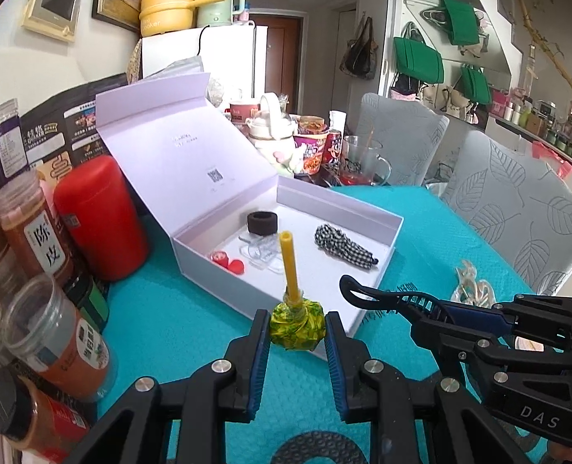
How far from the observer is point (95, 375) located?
0.157 metres

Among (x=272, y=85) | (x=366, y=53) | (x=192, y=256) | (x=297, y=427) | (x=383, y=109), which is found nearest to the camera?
(x=297, y=427)

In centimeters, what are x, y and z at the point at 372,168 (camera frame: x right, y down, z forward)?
(17.8, -13.4, 49.9)

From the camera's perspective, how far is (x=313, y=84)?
3152 millimetres

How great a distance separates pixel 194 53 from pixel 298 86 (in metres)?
3.154

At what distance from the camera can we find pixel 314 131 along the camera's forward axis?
55.1 centimetres

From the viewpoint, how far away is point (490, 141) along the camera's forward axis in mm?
471

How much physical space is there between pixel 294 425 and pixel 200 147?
376 mm

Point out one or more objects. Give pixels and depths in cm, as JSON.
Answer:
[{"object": "open white box", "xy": [373, 261], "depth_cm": 32.3}, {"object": "wrapped lollipop", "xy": [297, 328], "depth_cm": 10.1}]

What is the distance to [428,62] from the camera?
139.4cm

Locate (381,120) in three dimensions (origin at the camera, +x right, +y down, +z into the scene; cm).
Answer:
(37.0, -44.7, 89.1)

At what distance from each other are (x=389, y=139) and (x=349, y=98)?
72.75 inches

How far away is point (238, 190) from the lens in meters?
0.363

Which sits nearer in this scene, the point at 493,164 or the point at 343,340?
the point at 343,340

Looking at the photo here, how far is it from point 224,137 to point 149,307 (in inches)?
11.26

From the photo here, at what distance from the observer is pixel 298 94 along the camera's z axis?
3555 millimetres

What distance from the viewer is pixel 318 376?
0.210 meters

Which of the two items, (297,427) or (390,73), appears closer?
(297,427)
